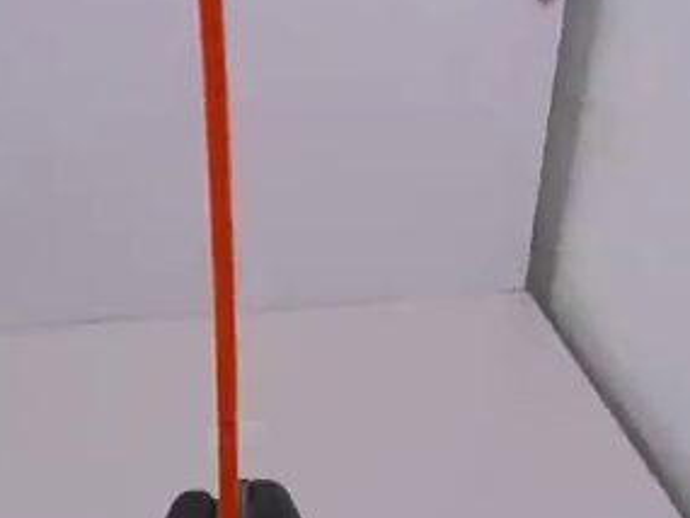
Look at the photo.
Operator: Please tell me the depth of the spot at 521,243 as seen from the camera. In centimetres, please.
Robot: 95.9cm.
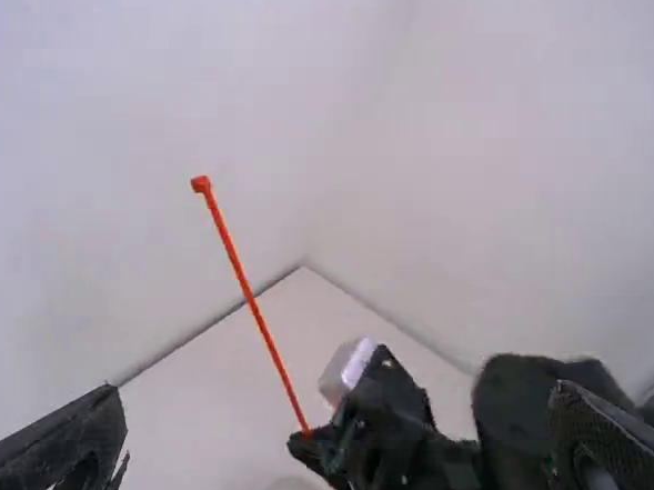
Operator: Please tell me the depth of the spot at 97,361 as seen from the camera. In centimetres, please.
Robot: 58.8cm.
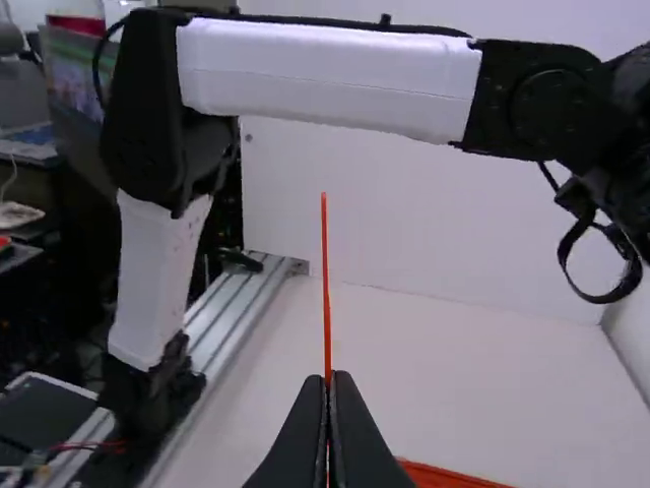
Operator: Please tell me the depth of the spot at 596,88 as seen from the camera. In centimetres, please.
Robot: 18.4cm.
